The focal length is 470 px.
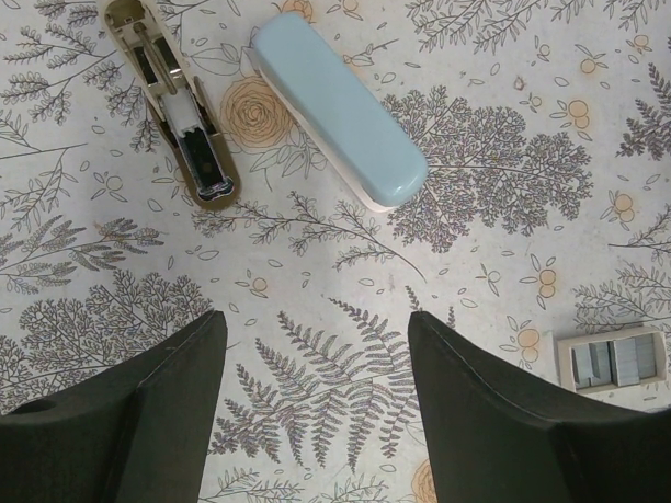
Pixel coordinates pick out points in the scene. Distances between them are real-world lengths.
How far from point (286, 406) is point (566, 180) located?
0.203 metres

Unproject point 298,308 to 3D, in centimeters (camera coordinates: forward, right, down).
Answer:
(26.1, -2.0, 3.2)

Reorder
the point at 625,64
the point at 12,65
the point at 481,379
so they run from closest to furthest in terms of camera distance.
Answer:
the point at 481,379 → the point at 12,65 → the point at 625,64

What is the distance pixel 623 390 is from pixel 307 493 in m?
0.193

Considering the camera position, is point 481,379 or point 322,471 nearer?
point 481,379

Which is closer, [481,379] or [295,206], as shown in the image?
[481,379]

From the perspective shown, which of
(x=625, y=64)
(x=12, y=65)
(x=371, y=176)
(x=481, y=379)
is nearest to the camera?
(x=481, y=379)

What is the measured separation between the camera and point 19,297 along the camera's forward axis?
0.249 meters

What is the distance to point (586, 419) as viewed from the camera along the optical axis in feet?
0.205

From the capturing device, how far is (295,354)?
262 millimetres

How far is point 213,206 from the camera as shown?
25.0 cm

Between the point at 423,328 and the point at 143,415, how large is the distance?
7.7 cm

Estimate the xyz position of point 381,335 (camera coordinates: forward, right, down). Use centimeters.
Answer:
(26.5, 2.5, 4.7)

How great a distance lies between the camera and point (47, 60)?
243mm

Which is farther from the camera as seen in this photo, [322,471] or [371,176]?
[322,471]

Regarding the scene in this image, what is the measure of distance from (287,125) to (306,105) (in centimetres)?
4.6

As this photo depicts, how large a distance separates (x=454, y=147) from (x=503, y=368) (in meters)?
0.188

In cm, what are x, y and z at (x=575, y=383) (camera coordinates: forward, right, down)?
(26.8, 13.6, 7.5)

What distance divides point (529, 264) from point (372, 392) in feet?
0.378

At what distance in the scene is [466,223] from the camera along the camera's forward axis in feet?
0.870

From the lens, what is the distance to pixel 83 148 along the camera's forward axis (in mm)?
247

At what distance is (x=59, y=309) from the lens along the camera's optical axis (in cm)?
25.1

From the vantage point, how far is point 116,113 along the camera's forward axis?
0.247 m
